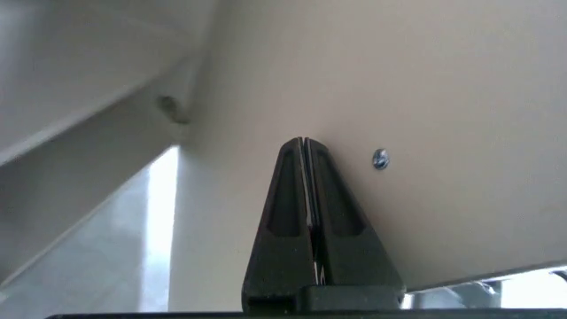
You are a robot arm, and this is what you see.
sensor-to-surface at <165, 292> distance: 24.5 inches
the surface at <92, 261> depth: 22.7 inches
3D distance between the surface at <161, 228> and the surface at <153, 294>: 5.6 inches
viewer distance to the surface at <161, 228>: 26.5 inches
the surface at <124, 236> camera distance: 24.6 inches
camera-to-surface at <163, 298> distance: 24.2 inches
